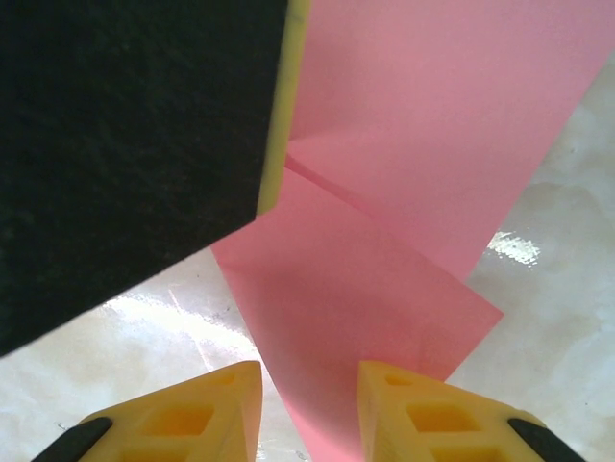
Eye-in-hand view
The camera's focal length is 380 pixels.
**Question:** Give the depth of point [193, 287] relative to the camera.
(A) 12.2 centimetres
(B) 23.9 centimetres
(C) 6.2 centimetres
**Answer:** (A)

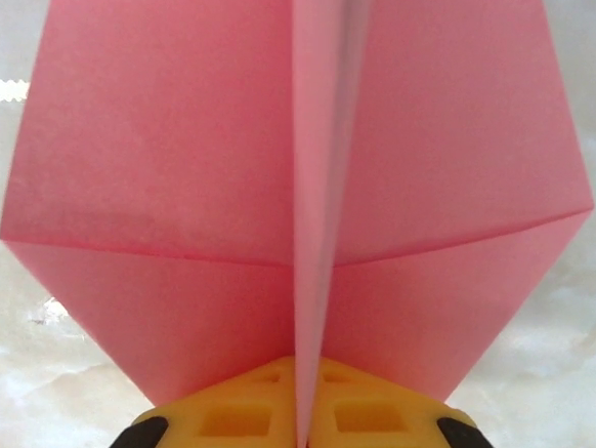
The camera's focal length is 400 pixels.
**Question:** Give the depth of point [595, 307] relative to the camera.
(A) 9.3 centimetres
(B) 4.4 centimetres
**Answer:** (A)

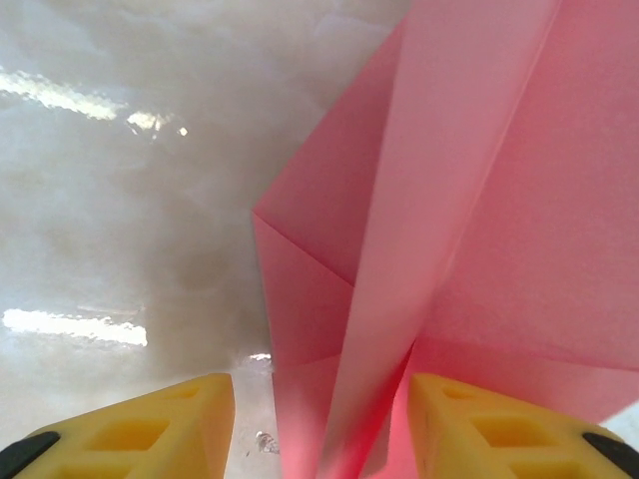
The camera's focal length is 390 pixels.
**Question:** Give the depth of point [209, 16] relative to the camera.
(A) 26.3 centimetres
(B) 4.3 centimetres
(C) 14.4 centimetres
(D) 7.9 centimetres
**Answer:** (D)

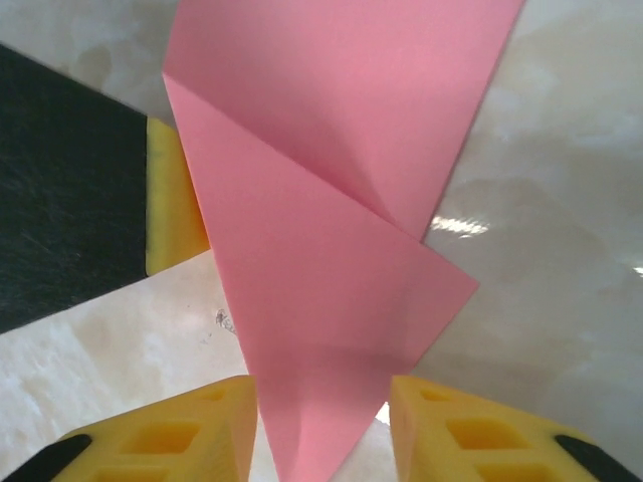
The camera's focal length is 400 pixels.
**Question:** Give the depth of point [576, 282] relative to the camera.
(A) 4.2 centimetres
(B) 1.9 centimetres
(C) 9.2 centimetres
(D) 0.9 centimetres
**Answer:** (C)

